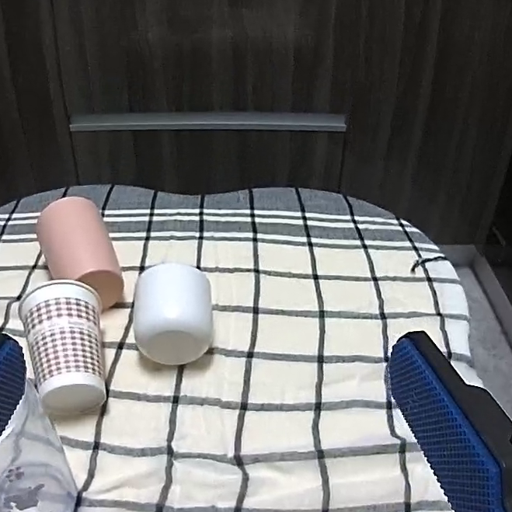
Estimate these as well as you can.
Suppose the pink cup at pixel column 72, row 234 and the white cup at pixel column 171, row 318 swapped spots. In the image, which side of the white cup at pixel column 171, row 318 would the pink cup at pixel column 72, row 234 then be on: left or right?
right

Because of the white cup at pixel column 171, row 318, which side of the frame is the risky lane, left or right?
left

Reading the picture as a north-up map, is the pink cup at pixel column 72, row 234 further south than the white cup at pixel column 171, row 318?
no

